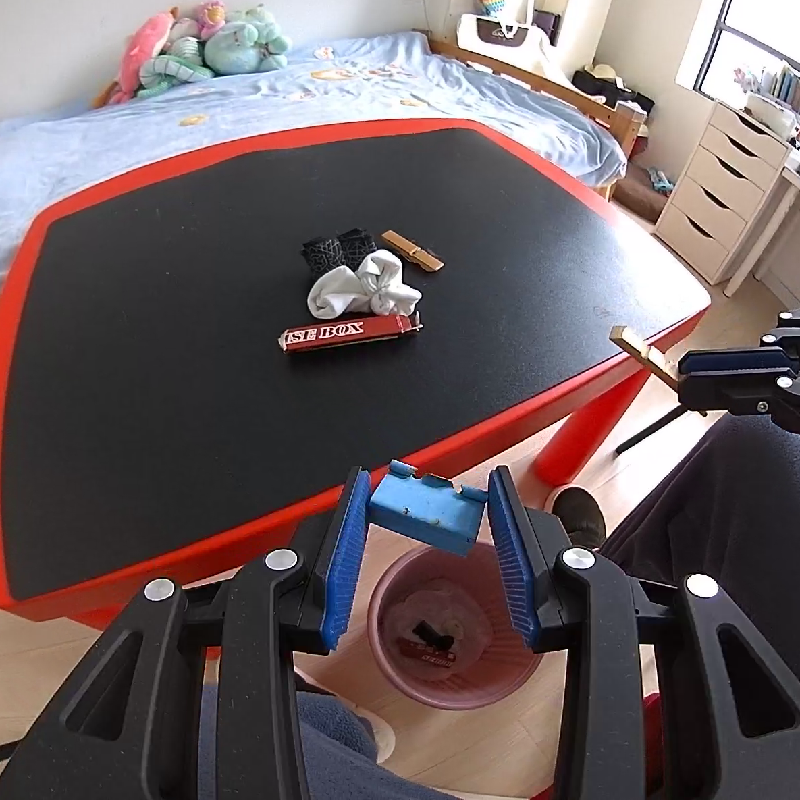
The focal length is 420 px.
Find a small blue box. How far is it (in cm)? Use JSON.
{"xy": [422, 508], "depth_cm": 11.2}
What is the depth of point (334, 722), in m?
0.194
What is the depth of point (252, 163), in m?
0.425
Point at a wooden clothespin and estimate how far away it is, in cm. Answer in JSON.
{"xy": [396, 240], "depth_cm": 33.9}
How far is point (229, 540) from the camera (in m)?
0.185
